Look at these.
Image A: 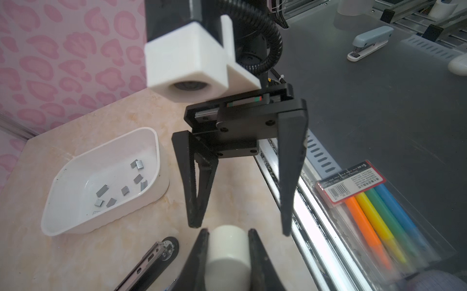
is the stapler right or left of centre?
Right.
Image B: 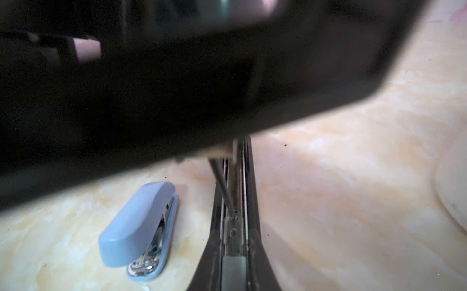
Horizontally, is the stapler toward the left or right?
Left.
